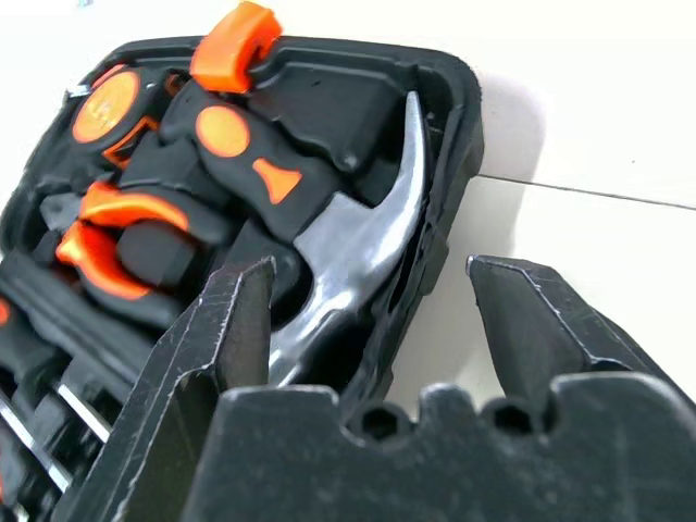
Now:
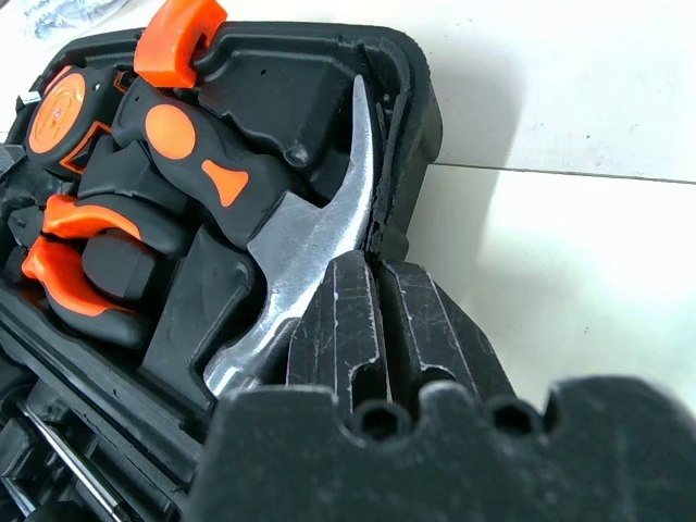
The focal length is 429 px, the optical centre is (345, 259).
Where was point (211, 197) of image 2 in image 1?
[260, 194]
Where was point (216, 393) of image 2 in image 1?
hidden
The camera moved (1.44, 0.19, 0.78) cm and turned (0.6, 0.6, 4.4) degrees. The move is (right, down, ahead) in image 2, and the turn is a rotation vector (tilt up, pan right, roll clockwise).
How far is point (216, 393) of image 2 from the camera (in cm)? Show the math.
In image 1: hidden, so can't triangulate
Estimated depth ≈ 12.4 cm
